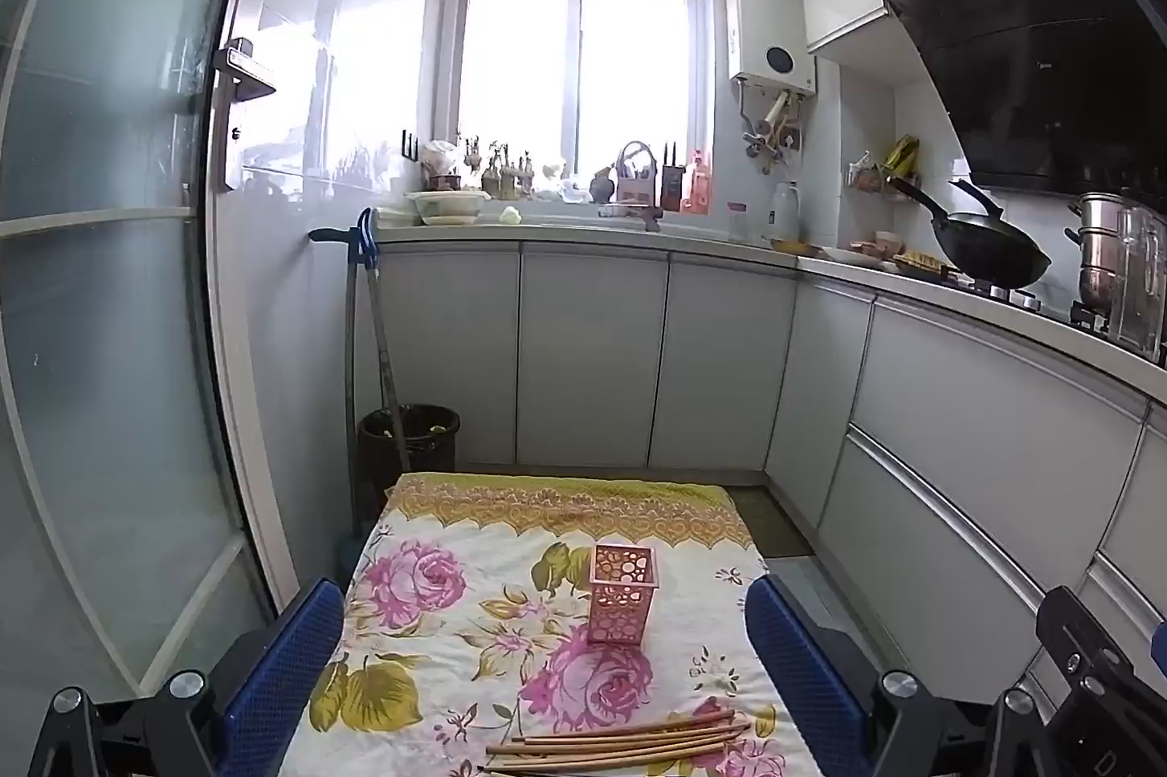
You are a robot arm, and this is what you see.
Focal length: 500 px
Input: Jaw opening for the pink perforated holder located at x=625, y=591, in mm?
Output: 70
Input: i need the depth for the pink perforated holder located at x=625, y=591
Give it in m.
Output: 0.535
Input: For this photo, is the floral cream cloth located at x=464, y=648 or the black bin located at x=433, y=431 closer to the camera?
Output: floral cream cloth
